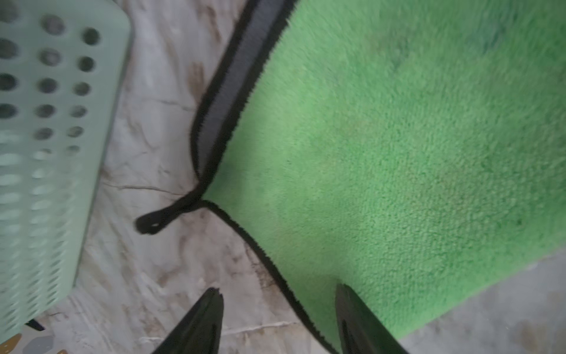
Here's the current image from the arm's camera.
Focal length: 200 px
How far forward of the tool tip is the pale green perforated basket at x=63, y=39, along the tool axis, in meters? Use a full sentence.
The approach depth from the fingertips to the pale green perforated basket at x=63, y=39 is about 0.048 m.
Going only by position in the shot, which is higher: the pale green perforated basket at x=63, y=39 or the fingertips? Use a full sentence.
In the shot, the pale green perforated basket at x=63, y=39 appears higher than the fingertips.
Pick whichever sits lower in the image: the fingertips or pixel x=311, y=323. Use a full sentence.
In the image, pixel x=311, y=323 appears lower than the fingertips.
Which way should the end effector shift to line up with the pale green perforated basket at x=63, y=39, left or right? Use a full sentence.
Compared with the jaws, the pale green perforated basket at x=63, y=39 is off to the left.
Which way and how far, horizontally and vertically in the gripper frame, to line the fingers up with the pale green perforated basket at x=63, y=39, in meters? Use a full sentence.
Aligning the claw with the pale green perforated basket at x=63, y=39 in the gripper's frame takes 0.100 m to the left and 0.102 m up.
